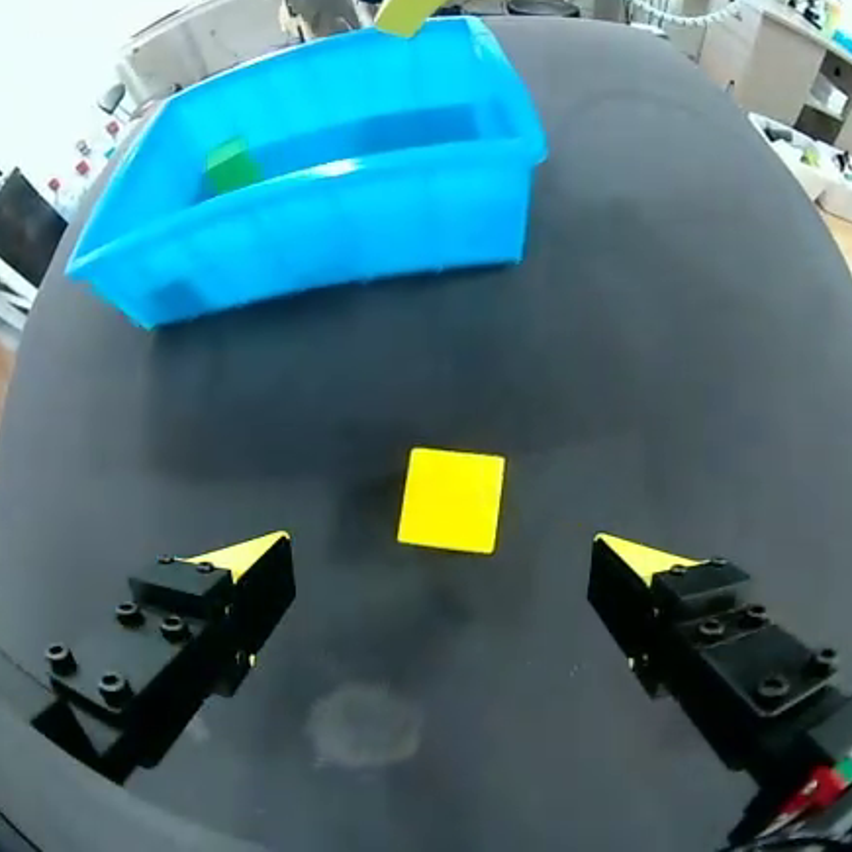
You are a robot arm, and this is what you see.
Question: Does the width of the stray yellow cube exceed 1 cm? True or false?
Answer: true

